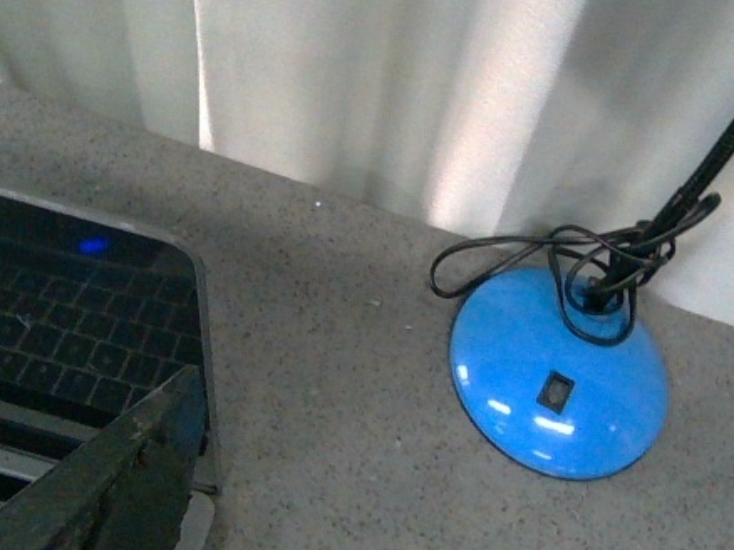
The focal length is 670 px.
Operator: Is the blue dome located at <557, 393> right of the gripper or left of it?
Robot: right
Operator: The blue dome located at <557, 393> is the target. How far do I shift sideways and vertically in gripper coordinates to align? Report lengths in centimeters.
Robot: right 7.4 centimeters / down 19.3 centimeters
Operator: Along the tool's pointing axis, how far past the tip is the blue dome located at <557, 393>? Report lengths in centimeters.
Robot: 20.4 centimeters
